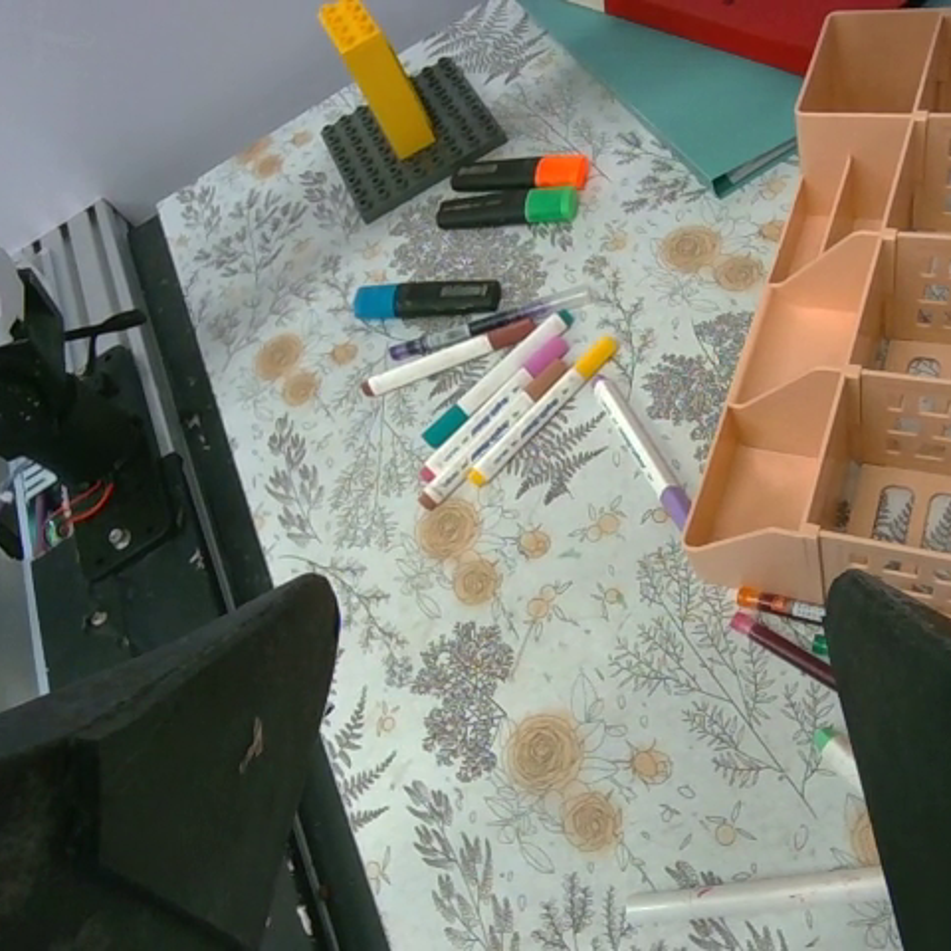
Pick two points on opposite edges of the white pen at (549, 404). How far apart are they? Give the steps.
True size ~ 12.4 cm
Endpoints: (472, 482), (615, 339)
Size in pixels = sqrt((615 - 472)**2 + (482 - 339)**2) = 202 px
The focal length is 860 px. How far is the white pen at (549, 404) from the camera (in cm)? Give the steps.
Distance from the camera = focal length * true size / size in pixels = 860 * 12.4 / 202 = 52.8 cm
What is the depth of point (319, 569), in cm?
52.2
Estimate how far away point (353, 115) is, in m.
0.714
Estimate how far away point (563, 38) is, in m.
0.688
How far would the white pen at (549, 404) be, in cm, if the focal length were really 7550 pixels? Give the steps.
Distance from the camera = focal length * true size / size in pixels = 7550 * 12.4 / 202 = 463.5 cm
